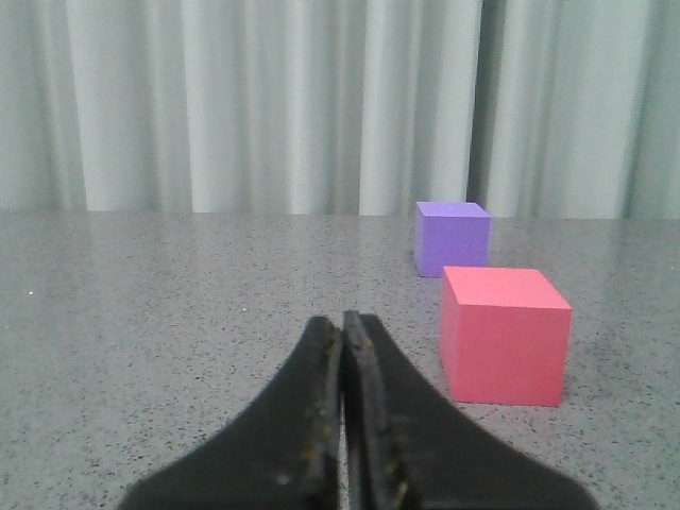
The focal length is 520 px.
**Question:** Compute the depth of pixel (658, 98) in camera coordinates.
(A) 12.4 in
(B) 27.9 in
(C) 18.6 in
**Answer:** (B)

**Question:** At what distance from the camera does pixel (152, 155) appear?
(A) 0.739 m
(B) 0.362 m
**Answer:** (A)

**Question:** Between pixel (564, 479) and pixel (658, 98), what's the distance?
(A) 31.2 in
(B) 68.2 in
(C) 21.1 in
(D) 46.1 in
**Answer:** (A)

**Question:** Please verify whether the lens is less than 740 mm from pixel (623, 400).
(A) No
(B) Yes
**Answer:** (B)

